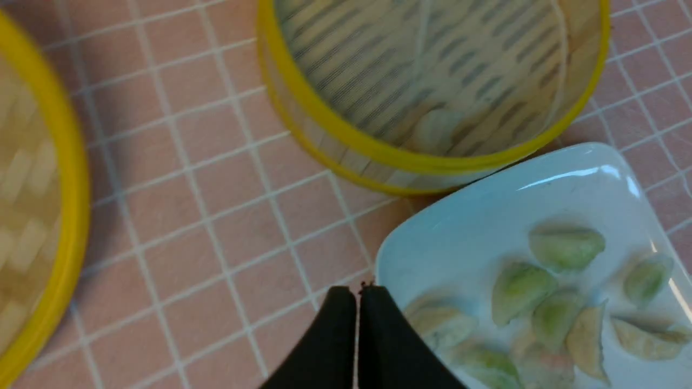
Question: How far would I have to move to get from point (137, 31) to point (59, 223) in a straight line in cm? Format: JSON
Answer: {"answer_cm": 16.7}

Question: Tell me if point (184, 191) is farther away than point (59, 223). Format: JSON
Answer: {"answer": true}

Question: At what distance from the camera does point (137, 31) appear in cm? Format: JSON
Answer: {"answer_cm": 36.8}

Question: quick q: point (555, 326) under 51 cm from the cam? Format: JSON
Answer: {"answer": true}

Question: Find the distance between point (555, 326) and point (423, 74). I need it in cm. Format: JSON
Answer: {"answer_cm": 21.0}

Question: If I'm looking through this camera, how far away is point (423, 74) in cm? Format: JSON
Answer: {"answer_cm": 37.4}

Question: please estimate depth for point (605, 151)
I need it in cm. Format: JSON
Answer: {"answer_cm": 39.1}

Question: what's the real distance point (439, 187) to point (605, 151)
I need it in cm. Format: JSON
Answer: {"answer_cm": 14.5}

